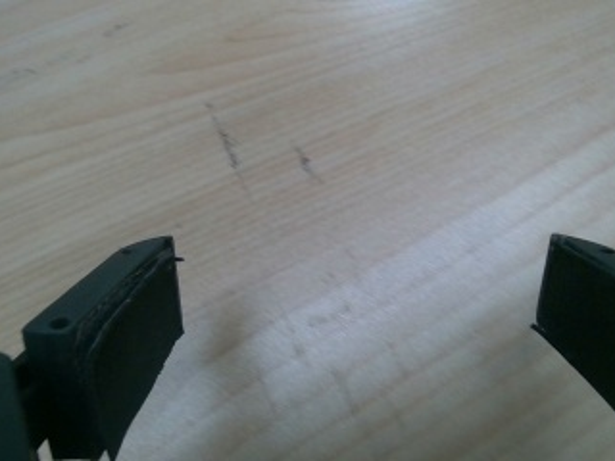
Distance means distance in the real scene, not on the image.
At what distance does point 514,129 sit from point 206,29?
0.118 m

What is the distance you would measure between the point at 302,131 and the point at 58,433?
0.346ft

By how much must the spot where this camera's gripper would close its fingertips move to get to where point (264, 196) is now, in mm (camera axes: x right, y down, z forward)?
(-25, -17, 18)

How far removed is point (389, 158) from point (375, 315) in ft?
0.166

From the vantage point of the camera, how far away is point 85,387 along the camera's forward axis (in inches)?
2.42

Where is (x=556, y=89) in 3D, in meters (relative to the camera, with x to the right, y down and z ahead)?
(0.084, -0.048, 0.138)

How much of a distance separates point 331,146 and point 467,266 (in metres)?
0.056

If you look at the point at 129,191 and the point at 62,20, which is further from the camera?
the point at 62,20

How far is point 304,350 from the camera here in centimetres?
11.2

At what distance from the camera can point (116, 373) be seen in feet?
0.225

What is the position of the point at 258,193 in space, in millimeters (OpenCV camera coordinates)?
(-15, -12, 131)

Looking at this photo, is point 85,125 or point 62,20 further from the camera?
point 62,20

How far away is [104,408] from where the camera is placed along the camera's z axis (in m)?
0.066

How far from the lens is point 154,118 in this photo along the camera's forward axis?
14.5cm

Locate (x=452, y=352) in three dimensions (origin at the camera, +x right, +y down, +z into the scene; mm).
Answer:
(38, 32, 109)

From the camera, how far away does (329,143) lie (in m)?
0.136

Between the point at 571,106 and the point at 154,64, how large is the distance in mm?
147

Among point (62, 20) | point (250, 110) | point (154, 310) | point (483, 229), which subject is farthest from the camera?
point (62, 20)

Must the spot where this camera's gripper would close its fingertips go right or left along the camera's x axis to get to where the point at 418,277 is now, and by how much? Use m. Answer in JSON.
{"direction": "right", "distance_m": 0.019}

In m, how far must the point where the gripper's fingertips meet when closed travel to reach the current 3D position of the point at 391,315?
0.020

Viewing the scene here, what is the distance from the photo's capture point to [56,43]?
0.535 feet

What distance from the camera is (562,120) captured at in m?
0.134

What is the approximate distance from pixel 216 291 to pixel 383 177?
0.201 ft

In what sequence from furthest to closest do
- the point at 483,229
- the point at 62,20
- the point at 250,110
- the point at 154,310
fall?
the point at 62,20 → the point at 250,110 → the point at 483,229 → the point at 154,310

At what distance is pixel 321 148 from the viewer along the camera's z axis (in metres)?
0.136

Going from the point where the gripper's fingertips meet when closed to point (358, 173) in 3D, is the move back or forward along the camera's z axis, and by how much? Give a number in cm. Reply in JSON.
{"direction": "forward", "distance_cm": 1.9}

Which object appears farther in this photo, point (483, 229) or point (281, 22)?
point (281, 22)
